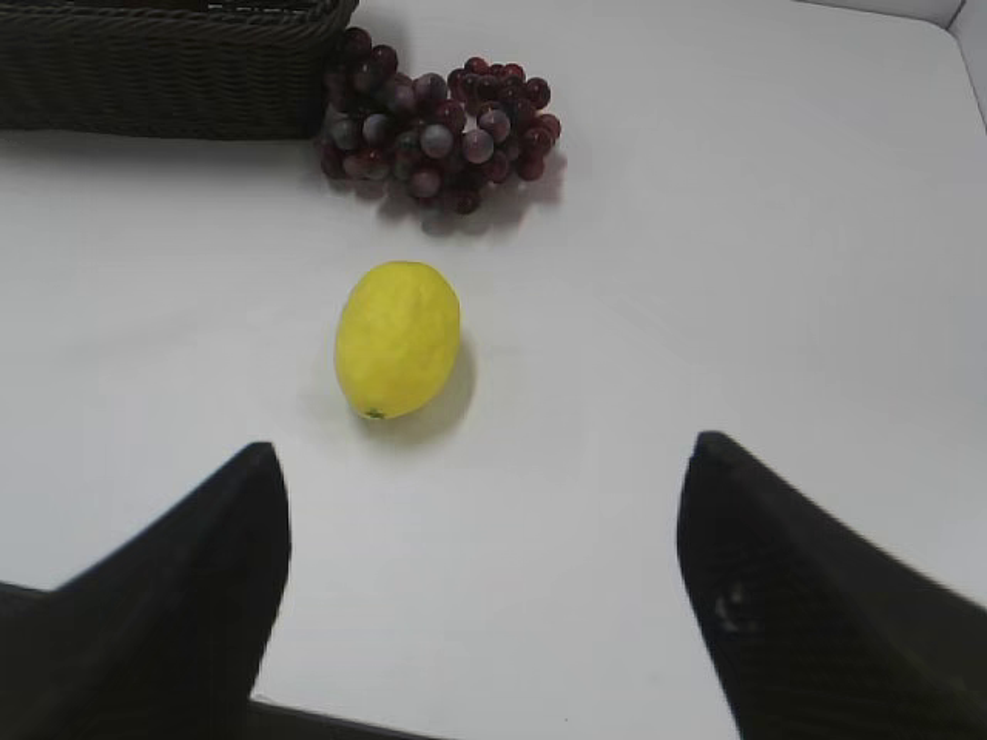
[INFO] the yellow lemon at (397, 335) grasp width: 0.06 m.
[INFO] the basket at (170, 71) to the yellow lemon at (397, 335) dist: 0.22 m.
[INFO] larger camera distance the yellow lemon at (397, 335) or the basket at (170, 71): The basket.
